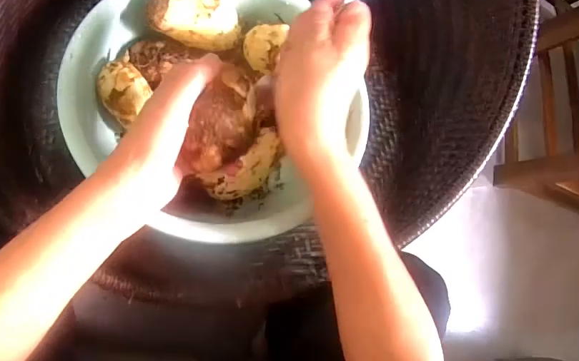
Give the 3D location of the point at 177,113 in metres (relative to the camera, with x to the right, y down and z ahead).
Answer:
(-0.076, -0.049, 0.302)

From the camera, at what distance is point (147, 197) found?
31.3 centimetres

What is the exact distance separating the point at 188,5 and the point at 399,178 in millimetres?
310

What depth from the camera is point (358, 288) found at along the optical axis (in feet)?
1.080

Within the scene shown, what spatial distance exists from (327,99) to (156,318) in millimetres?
602

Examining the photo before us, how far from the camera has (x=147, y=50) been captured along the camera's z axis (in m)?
0.425

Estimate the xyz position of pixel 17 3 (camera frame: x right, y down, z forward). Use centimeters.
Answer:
(-26.2, -20.3, 36.9)

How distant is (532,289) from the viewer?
109.4 centimetres

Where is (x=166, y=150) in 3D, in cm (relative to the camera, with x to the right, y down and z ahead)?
(-8.6, -2.3, 30.6)

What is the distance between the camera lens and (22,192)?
37.6 centimetres

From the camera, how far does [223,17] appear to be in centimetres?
42.4

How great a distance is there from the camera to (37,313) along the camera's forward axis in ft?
0.883

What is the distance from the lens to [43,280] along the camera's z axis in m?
0.267

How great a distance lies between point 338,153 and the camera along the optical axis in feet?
1.038
